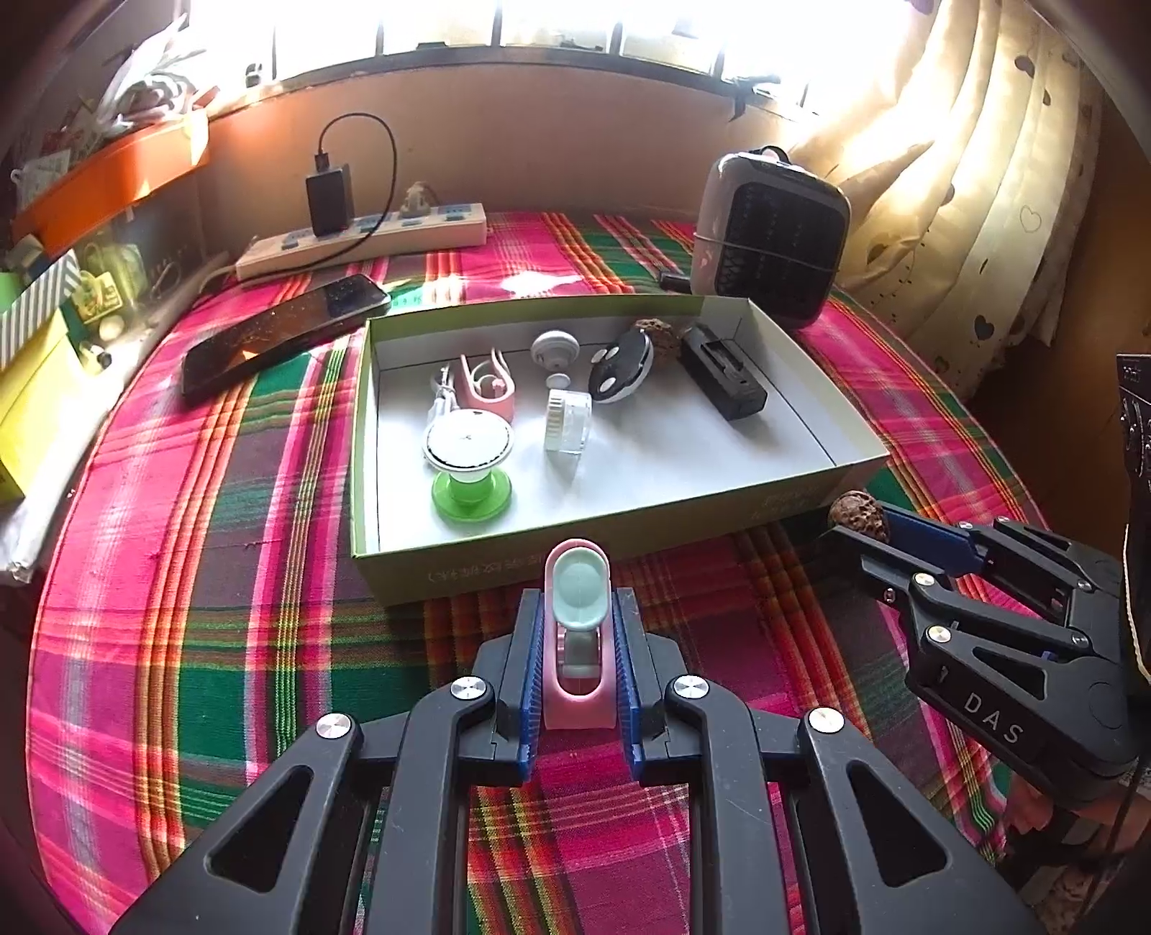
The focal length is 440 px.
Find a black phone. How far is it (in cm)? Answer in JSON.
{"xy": [317, 316], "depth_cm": 24.9}
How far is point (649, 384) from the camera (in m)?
0.243
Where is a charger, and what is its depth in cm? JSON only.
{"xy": [329, 190], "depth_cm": 29.2}
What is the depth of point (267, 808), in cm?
4.3
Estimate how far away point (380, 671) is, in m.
0.134
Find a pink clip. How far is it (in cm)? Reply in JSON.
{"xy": [581, 703], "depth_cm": 9.4}
